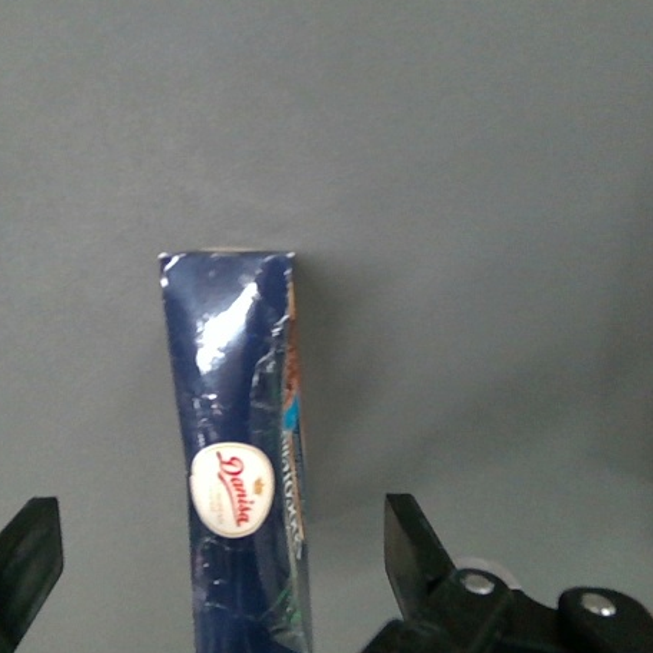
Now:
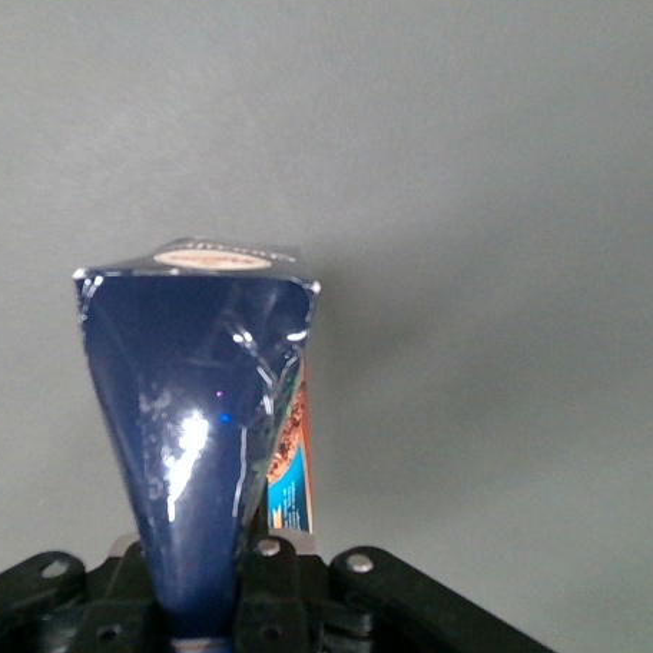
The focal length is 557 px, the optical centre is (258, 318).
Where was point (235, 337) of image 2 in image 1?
moved
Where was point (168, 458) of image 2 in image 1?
moved
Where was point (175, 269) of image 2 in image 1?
moved
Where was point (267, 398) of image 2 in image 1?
moved
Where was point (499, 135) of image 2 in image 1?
[441, 45]
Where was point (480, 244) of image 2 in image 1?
[427, 190]
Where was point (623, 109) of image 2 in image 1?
[612, 2]
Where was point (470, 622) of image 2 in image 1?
on the gripper
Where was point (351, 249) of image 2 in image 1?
[254, 202]
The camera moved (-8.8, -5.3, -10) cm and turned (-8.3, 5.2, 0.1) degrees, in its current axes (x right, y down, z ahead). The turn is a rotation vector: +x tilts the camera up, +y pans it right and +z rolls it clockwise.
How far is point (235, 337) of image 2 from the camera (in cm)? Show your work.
Same point in image 1: it moved, so can't triangulate
Estimated depth ≈ 11.6 cm
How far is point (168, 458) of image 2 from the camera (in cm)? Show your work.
Same point in image 1: it moved, so can't triangulate
Estimated depth ≈ 10.6 cm
